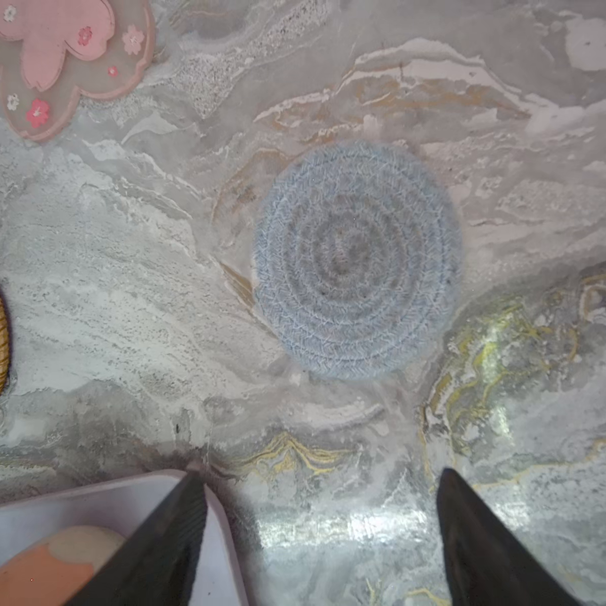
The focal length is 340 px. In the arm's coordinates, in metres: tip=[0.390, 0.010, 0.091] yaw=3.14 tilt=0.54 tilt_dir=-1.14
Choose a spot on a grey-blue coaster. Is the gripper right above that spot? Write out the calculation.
Grey-blue coaster: at (357, 234)
Spot straight below the gripper: (356, 408)
Error right in the picture ≈ 0.001 m
Error up in the picture ≈ 0.081 m
Picture right, in the arm's axes = (cos(yaw), sin(yaw)) = (cos(3.14), sin(3.14)) = (-1.000, 0.002)
Picture up, in the arm's axes = (-sin(yaw), cos(yaw)) = (-0.002, -1.000)
Move = error right * picture right + error up * picture up = 0.001 * (-1.000, 0.002) + 0.081 * (-0.002, -1.000) = (-0.001, -0.081) m
Goal = tip + move = (0.390, 0.010) + (-0.001, -0.081) = (0.389, -0.071) m
Length of the move = sqrt((-0.001)^2 + (-0.081)^2) = 0.081 m
Lined up (within 0.02 m)? 0.081 >= 0.02, so no
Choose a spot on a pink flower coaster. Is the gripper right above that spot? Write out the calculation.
Pink flower coaster: at (64, 49)
Spot straight below the gripper: (356, 408)
Error right in the picture ≈ -0.181 m
Error up in the picture ≈ 0.196 m
Picture right, in the arm's axes = (cos(yaw), sin(yaw)) = (cos(3.14), sin(3.14)) = (-1.000, 0.002)
Picture up, in the arm's axes = (-sin(yaw), cos(yaw)) = (-0.002, -1.000)
Move = error right * picture right + error up * picture up = -0.181 * (-1.000, 0.002) + 0.196 * (-0.002, -1.000) = (0.181, -0.196) m
Goal = tip + move = (0.390, 0.010) + (0.181, -0.196) = (0.571, -0.186) m
Length of the move = sqrt(0.181^2 + (-0.196)^2) = 0.267 m
Lined up (within 0.02 m)? 0.267 >= 0.02, so no
